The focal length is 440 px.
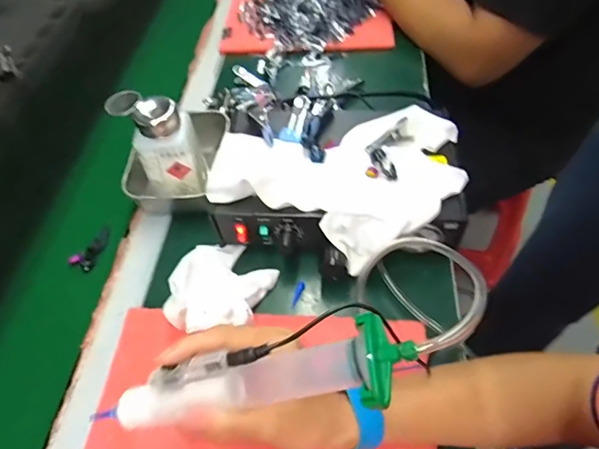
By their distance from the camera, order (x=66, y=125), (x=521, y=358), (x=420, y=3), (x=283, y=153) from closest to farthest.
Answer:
1. (x=521, y=358)
2. (x=283, y=153)
3. (x=420, y=3)
4. (x=66, y=125)

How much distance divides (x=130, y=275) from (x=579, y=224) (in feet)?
1.693

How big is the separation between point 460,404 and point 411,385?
0.038 metres

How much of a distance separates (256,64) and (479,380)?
0.521 metres

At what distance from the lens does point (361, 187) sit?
414 millimetres

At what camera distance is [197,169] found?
1.451 feet

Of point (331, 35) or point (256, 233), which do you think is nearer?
point (256, 233)

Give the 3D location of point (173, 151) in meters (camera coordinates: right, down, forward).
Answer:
(-0.118, -0.069, 0.416)

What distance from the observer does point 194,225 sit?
479 millimetres

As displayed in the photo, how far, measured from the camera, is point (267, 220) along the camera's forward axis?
0.410 m

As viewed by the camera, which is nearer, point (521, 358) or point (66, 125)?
point (521, 358)

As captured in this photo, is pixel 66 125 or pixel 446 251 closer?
pixel 446 251

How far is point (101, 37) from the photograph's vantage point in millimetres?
749

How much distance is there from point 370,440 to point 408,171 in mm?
236

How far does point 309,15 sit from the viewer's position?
0.680 meters

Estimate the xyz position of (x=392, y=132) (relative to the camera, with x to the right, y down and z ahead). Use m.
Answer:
(0.093, -0.092, 0.440)

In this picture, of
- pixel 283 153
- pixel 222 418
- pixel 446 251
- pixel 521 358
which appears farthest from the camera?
pixel 283 153

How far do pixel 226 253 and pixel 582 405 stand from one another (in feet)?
1.049

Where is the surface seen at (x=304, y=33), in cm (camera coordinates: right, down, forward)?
(0.7, -28.9, 66.8)

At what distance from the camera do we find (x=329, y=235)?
0.408m

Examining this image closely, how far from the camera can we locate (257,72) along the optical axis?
2.117 ft

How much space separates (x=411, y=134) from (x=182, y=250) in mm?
263

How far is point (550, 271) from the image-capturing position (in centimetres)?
60.1
